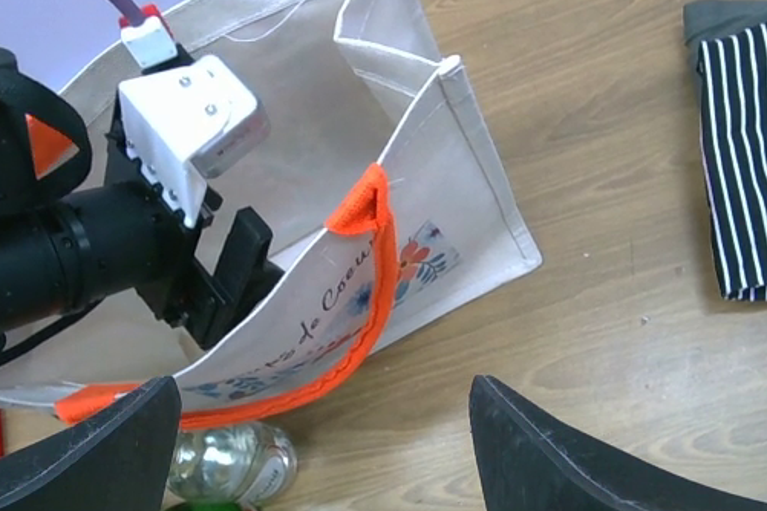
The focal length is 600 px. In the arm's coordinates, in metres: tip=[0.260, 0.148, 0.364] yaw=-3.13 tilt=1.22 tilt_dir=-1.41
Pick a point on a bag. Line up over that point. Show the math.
Bag: at (319, 26)
Where the gripper would land: (512, 474)
Offset right in the picture ≈ -0.062 m
Offset up in the picture ≈ 0.258 m
Picture right, in the arm's axes = (cos(yaw), sin(yaw)) = (cos(-3.13), sin(-3.13)) = (-1.000, -0.012)
Picture up, in the arm's axes = (-sin(yaw), cos(yaw)) = (0.012, -1.000)
Move = offset right × picture right + offset up × picture up = -0.062 × (-1.000, -0.012) + 0.258 × (0.012, -1.000) = (0.065, -0.257) m
New position = tip + move = (0.260, 0.148) + (0.065, -0.257) = (0.325, -0.109) m
Length of the move = √(0.065² + (-0.257)²) = 0.265 m
Lined up before the move (within 0.02 m)? 0.265 ≥ 0.02, so no
